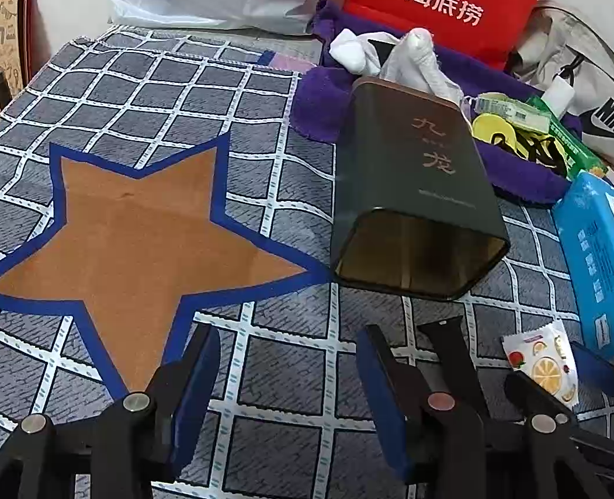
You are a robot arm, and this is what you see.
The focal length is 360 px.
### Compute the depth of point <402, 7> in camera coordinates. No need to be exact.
Roughly 34 cm from the viewpoint.

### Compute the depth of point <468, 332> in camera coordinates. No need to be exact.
Roughly 19 cm from the viewpoint.

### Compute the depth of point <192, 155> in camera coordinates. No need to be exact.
Roughly 22 cm from the viewpoint.

